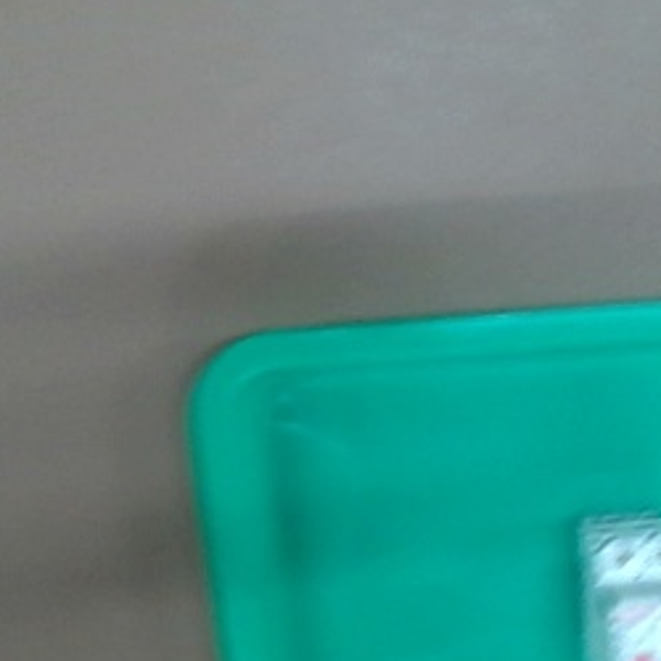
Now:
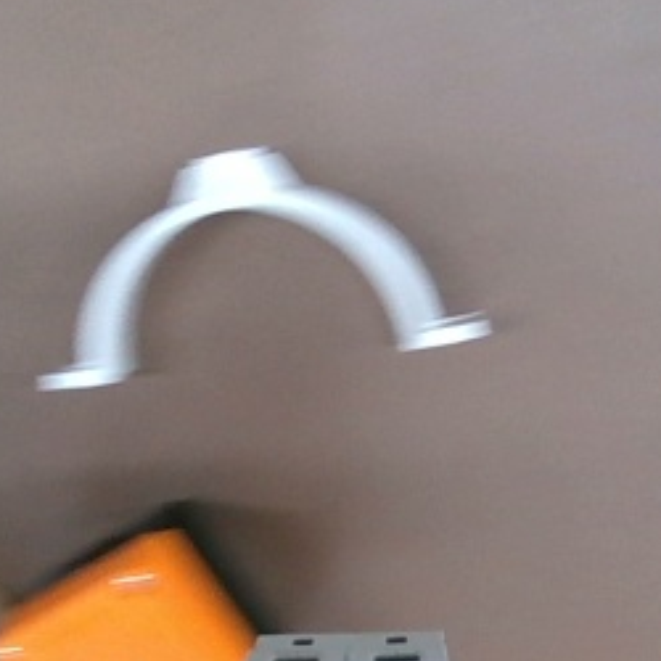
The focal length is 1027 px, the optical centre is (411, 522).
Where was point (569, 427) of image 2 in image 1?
out of view
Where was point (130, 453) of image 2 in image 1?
out of view
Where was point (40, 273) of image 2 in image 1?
out of view
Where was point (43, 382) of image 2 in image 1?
out of view
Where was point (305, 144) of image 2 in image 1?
out of view
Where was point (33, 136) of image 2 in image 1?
out of view
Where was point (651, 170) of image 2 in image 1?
[11, 336]
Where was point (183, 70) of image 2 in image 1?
out of view
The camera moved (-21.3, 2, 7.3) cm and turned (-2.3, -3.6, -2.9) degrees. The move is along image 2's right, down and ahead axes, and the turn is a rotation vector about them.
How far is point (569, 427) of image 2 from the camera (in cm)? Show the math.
Match in image 1: out of view, so can't triangulate
Depth ≈ 38.2 cm
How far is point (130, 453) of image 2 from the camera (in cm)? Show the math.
Match in image 1: out of view, so can't triangulate
Depth ≈ 39.2 cm
